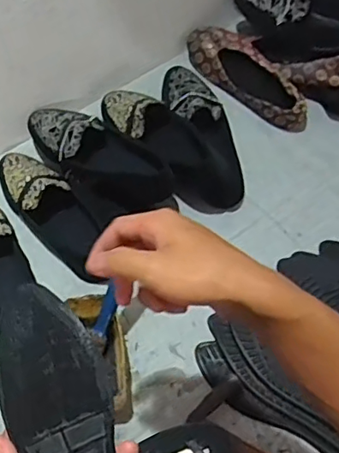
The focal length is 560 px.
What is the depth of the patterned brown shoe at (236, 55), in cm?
88.2
